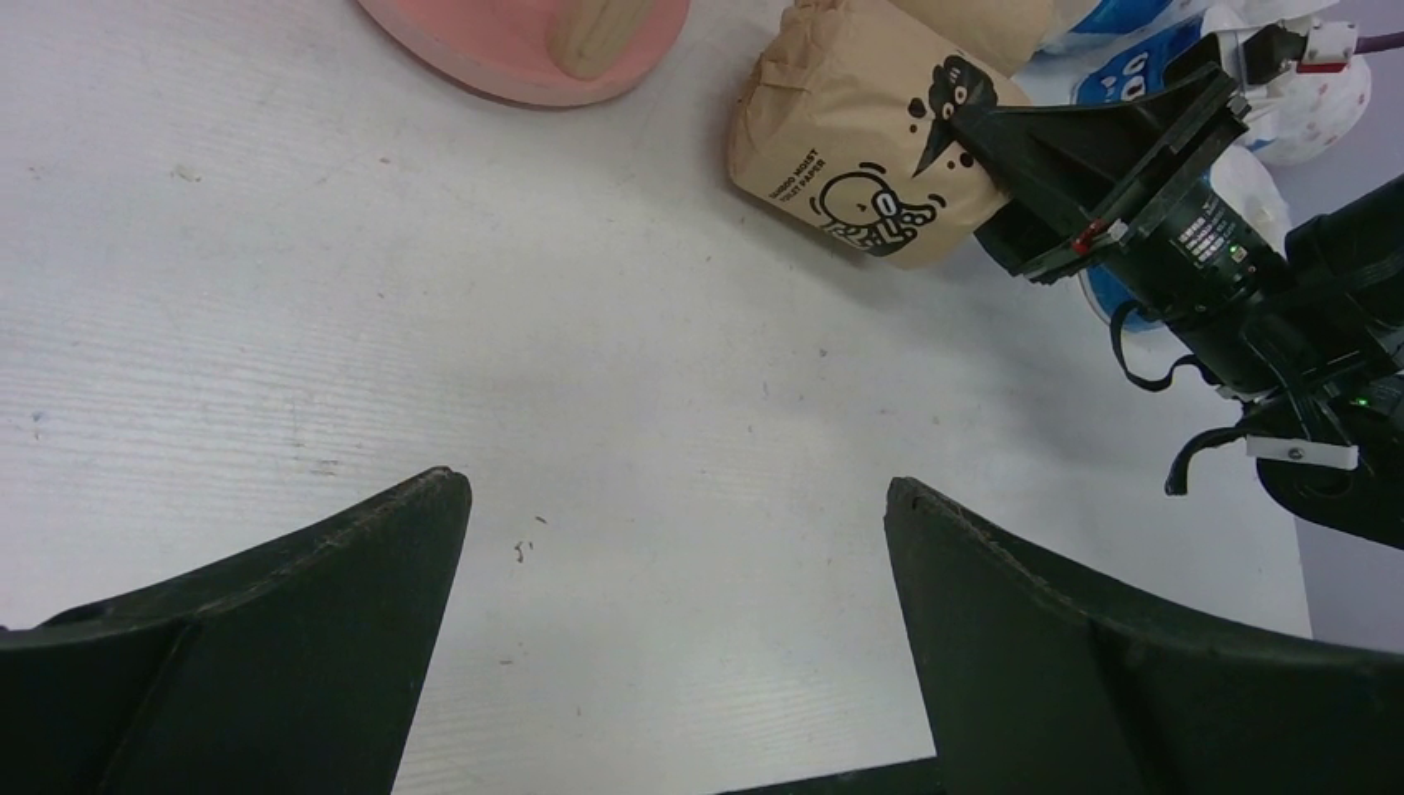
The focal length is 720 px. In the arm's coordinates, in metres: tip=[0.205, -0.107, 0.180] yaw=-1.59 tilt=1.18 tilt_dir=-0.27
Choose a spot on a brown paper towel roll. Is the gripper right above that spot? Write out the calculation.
Brown paper towel roll: at (845, 153)
Going straight down, the gripper lands at: (471, 525)
Error right in the picture: about 0.134 m
Error up in the picture: about 0.169 m
Picture right, in the arm's axes = (cos(yaw), sin(yaw)) = (cos(-1.59), sin(-1.59)) = (-0.019, -1.000)
Picture up, in the arm's axes = (-sin(yaw), cos(yaw)) = (1.000, -0.019)
Move = error right * picture right + error up * picture up = 0.134 * (-0.019, -1.000) + 0.169 * (1.000, -0.019) = (0.166, -0.137) m
New position = tip + move = (0.205, -0.107) + (0.166, -0.137) = (0.371, -0.244) m
Distance to move = sqrt(0.166^2 + (-0.137)^2) = 0.215 m
Lined up (within 0.02 m)? 0.215 >= 0.02, so no
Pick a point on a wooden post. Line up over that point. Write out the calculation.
Wooden post: at (596, 50)
Going straight down, the gripper lands at: (471, 525)
Error right in the picture: about 0.024 m
Error up in the picture: about 0.200 m
Picture right, in the arm's axes = (cos(yaw), sin(yaw)) = (cos(-1.59), sin(-1.59)) = (-0.019, -1.000)
Picture up, in the arm's axes = (-sin(yaw), cos(yaw)) = (1.000, -0.019)
Move = error right * picture right + error up * picture up = 0.024 * (-0.019, -1.000) + 0.200 * (1.000, -0.019) = (0.200, -0.028) m
New position = tip + move = (0.205, -0.107) + (0.200, -0.028) = (0.405, -0.135) m
Distance to move = sqrt(0.200^2 + (-0.028)^2) = 0.202 m
Lined up to begin with (within 0.02 m)? 0.202 >= 0.02, so no
